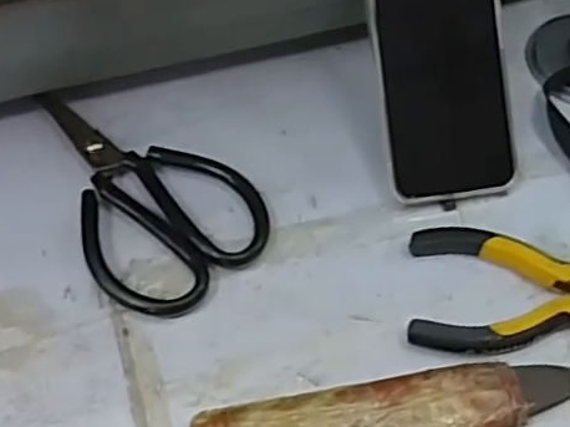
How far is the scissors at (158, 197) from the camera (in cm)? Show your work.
Edges: (40, 105), (260, 194)
Real span across the line of sight ≈ 13.6 cm
Span in the image = √((260 − 40)² + (194 − 105)²) = 237 px
Focal length ≈ 780 px
Distance = focal length × real span / span in the image = 780 × 13.6 / 237 = 44.8 cm
